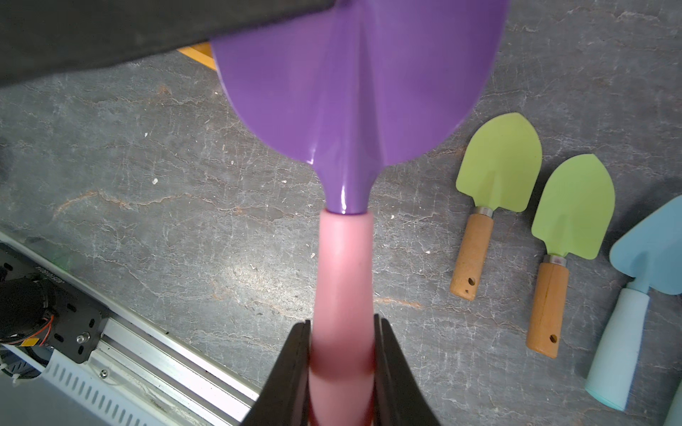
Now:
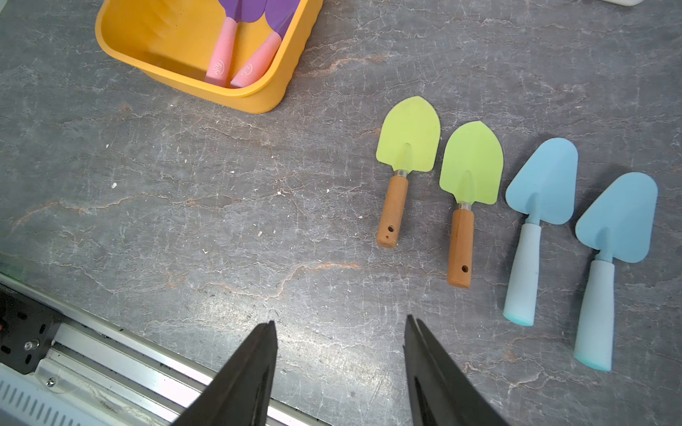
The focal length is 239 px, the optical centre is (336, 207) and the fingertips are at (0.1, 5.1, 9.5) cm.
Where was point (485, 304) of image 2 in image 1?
[560, 368]
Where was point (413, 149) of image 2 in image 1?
[502, 181]
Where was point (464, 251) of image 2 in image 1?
[554, 317]
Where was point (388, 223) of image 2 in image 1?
[469, 274]
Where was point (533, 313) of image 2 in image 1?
[627, 398]
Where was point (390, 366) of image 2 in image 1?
[444, 413]
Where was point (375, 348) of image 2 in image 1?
[430, 393]
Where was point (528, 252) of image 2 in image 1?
[627, 324]
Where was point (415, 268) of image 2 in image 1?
[484, 317]
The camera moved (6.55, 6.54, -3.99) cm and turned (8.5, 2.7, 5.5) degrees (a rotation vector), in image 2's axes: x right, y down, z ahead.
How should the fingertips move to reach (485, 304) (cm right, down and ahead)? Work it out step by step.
In image 1: (560, 368)
Lens distortion: small
Corrected for the turn = (560, 368) rotated by (-8.5, -2.7, -5.5) degrees = (580, 392)
Disparity in x = 580 - 485 = 95 px
Pixels from centre = 580 - 336 = 244 px
Depth = (focal length * move right - pixels from centre * move ahead) / disparity = (239 * 6.55 - 244 * (-3.99)) / 95 = (1565.45 - (-973.56)) / 95 = 2539.01 / 95 = 26.7 cm
Right of the camera ≈ 16.7 cm
Down from the camera ≈ 10.2 cm
From the fingertips = (right, down, depth) - fingertips = (16.7, 10.2, 26.7) - (0.1, 5.1, 9.5) = (16.6, 5.1, 17.2) cm
Between the fingers? no
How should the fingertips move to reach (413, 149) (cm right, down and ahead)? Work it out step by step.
In image 1: (502, 181)
Lens distortion: small
Corrected for the turn = (502, 181) rotated by (-8.5, -2.7, -5.5) degrees = (483, 202)
Disparity in x = 483 - 413 = 70 px
Pixels from centre = 483 - 336 = 147 px
Depth = (focal length * move right - pixels from centre * move ahead) / disparity = (239 * 6.55 - 147 * (-3.99)) / 70 = (1565.45 - (-586.53)) / 70 = 2151.98 / 70 = 30.7 cm
Right of the camera ≈ 9.9 cm
Down from the camera ≈ -6.9 cm
From the fingertips = (right, down, depth) - fingertips = (9.9, -6.9, 30.7) - (0.1, 5.1, 9.5) = (9.8, -12.0, 21.2) cm
Between the fingers? no
